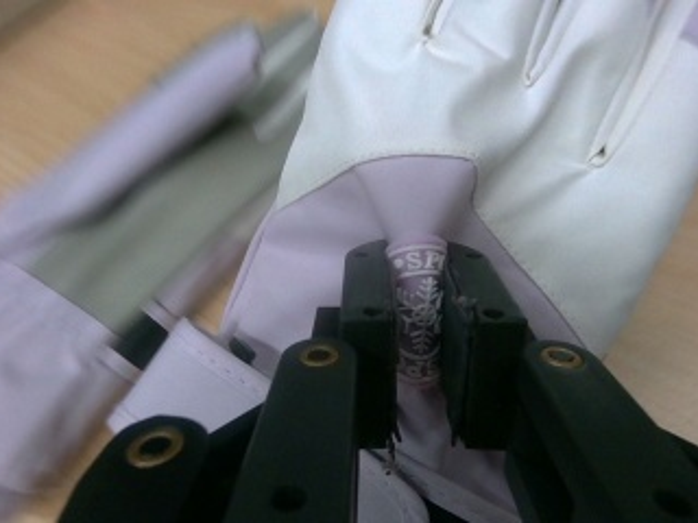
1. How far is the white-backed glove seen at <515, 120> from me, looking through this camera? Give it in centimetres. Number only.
9.8
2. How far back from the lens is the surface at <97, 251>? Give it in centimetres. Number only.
18.3
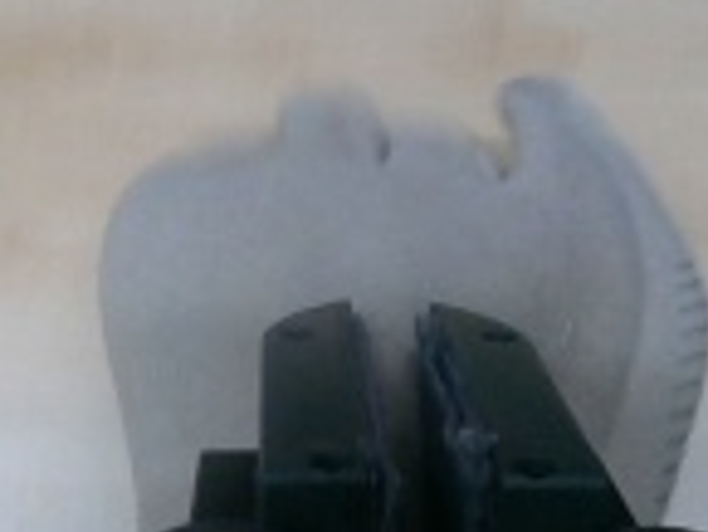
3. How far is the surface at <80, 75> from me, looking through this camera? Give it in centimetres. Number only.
27.8
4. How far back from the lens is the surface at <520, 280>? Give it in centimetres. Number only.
16.3
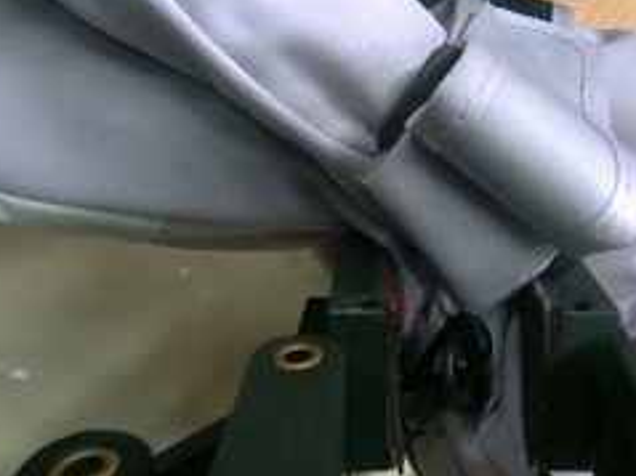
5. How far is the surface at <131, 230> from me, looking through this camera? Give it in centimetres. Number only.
9.8
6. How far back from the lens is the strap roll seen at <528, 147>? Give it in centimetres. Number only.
7.7
